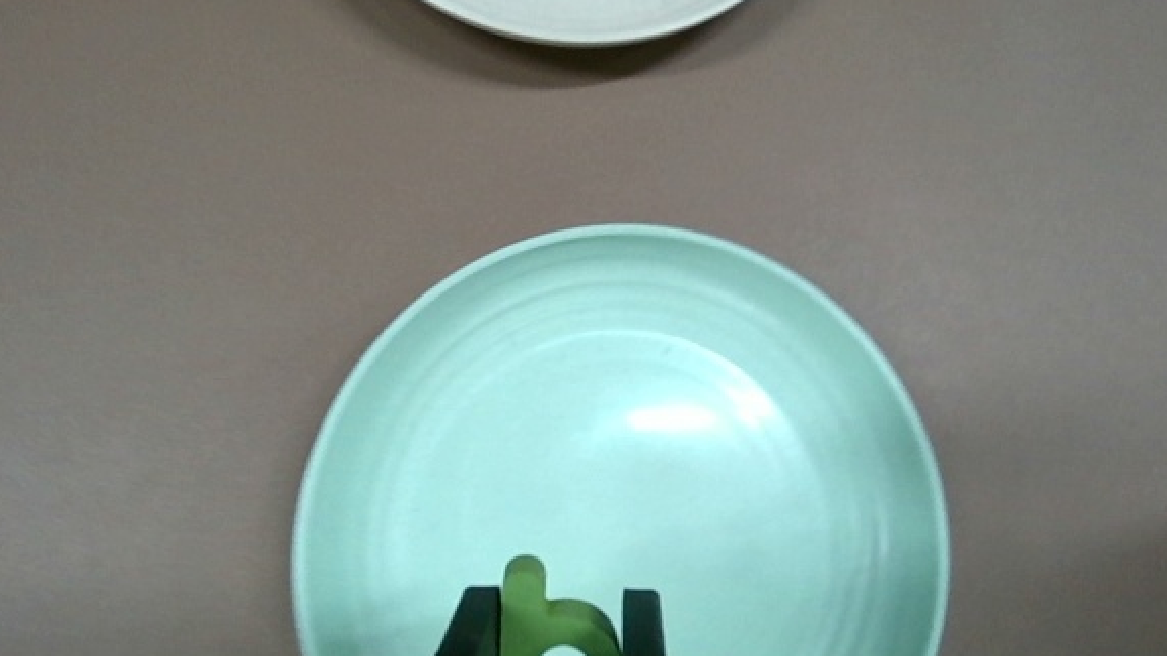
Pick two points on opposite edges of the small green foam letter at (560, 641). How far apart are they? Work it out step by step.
True size ≈ 2.1 cm
Edges: (501, 640), (617, 642)
Size in the image = √((617 − 501)² + (642 − 640)²) = 116 px
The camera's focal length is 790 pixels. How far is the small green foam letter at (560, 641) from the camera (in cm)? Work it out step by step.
Depth = focal length × true size ÷ size in the image = 790 × 2.1 ÷ 116 = 14.3 cm
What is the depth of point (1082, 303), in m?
0.289
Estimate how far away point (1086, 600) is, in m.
0.274
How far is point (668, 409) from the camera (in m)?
0.260
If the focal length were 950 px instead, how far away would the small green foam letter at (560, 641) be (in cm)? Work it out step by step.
Depth = focal length × true size ÷ size in the image = 950 × 2.1 ÷ 116 = 17.2 cm
